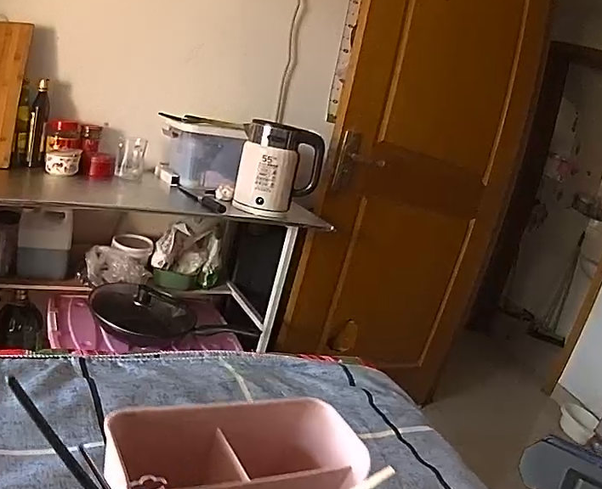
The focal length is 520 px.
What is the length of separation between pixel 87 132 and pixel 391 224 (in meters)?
0.983

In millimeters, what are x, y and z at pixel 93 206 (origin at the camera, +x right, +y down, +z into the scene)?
(-467, -100, 1136)

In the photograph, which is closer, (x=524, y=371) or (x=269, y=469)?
(x=269, y=469)

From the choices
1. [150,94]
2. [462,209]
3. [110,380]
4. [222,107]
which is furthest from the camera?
[462,209]

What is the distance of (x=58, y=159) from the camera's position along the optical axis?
1.328 metres

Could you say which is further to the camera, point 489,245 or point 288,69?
point 489,245

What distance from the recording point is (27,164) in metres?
1.382

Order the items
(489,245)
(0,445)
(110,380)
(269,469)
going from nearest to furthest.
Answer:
(269,469), (0,445), (110,380), (489,245)

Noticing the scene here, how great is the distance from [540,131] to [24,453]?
343.8 centimetres

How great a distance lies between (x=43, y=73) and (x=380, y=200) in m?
1.086

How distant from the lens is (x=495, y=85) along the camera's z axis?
1.709 m

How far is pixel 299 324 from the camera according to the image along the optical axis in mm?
1668

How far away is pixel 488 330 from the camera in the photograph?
3.462 metres

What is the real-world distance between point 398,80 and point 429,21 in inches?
9.29

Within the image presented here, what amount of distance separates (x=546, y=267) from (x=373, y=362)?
2405mm

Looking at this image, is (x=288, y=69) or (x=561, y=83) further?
(x=561, y=83)

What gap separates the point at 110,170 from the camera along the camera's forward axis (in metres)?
1.449

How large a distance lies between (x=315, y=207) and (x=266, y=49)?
1.899 feet

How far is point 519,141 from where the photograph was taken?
185.4 centimetres

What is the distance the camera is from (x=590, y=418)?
242.4 centimetres

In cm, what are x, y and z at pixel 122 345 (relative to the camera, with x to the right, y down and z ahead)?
(-47.2, 26.4, 131.3)

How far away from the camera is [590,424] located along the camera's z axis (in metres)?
2.357

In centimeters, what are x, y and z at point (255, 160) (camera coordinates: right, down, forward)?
(-10.9, -21.5, 132.9)
